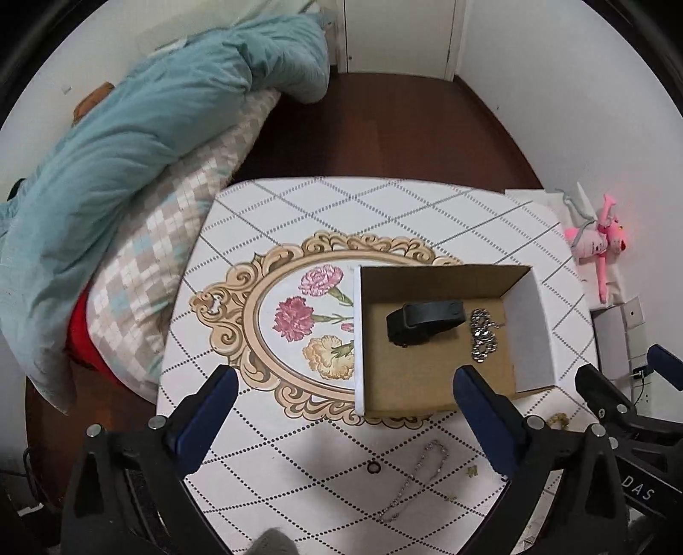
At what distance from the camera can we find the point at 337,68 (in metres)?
1.52

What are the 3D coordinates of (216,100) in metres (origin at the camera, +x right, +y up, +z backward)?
(-0.225, 0.335, -0.331)

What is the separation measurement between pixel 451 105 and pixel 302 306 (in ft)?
5.82

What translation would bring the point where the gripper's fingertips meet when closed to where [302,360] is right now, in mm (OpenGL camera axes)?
(-42, -36, -126)

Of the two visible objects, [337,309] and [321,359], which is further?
[337,309]

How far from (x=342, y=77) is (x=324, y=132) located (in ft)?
2.93

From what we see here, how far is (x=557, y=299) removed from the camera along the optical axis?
26.9 centimetres

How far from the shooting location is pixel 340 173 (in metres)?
1.01

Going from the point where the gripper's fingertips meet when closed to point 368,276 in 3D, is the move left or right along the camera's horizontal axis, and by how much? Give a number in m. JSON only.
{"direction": "right", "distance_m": 0.022}

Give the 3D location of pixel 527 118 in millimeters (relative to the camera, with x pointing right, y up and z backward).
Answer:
(896, 839, -835)

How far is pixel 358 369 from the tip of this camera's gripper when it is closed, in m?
0.06

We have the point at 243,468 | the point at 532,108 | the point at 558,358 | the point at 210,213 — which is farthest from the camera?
the point at 532,108

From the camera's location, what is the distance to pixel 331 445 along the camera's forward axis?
22.0 cm

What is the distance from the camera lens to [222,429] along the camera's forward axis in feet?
0.74

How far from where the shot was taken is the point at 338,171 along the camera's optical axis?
101.7cm

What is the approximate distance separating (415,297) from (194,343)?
0.834 ft

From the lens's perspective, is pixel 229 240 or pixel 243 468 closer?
pixel 243 468

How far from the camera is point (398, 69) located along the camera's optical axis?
4.926 feet

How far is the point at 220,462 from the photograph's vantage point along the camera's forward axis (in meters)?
0.21

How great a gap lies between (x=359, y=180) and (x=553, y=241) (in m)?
0.32

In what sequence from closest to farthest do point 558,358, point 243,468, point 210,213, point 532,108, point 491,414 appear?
point 491,414, point 243,468, point 558,358, point 210,213, point 532,108

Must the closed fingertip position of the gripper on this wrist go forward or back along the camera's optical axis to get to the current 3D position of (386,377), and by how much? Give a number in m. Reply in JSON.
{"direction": "forward", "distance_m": 0.115}

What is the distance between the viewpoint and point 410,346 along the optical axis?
0.26m

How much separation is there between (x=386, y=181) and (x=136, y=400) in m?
0.65

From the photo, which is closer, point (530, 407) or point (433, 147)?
point (530, 407)

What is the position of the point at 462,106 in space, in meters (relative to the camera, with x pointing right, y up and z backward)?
(0.791, 1.230, -1.307)

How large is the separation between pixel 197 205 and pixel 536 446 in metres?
0.46
